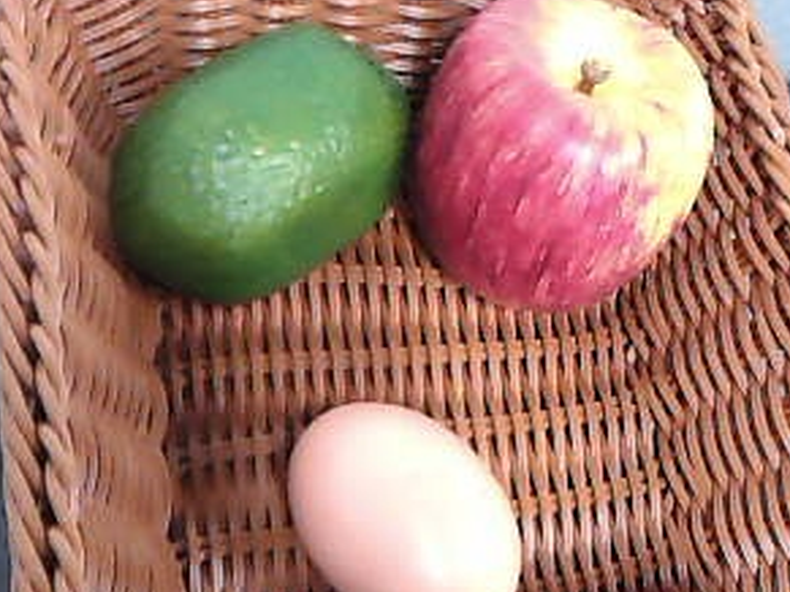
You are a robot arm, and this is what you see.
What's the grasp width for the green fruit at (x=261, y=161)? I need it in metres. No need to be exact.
approximately 0.05 metres
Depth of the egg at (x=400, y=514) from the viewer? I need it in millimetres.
approximately 265 millimetres
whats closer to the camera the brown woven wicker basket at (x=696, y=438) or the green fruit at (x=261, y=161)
the green fruit
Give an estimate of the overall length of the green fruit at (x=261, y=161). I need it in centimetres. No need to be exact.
approximately 8 centimetres
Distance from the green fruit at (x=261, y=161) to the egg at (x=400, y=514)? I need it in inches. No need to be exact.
approximately 3 inches
